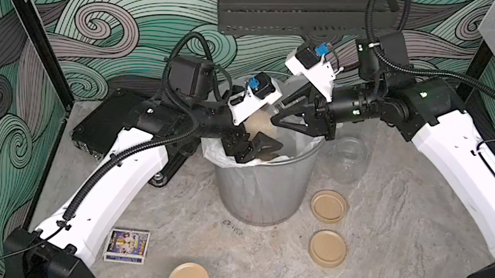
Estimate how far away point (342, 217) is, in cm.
98.0
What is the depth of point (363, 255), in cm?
92.9
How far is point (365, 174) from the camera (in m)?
1.07
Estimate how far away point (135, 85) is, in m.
1.21
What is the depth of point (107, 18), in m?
1.07
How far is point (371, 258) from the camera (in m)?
0.93
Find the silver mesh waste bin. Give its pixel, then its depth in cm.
(264, 194), 85.9 cm
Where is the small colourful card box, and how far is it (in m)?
(124, 245), 0.919 m
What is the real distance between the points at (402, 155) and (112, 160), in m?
0.84
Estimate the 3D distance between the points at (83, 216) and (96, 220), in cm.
1.5
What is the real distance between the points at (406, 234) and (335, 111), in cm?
49.3
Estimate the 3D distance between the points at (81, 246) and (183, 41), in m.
0.33
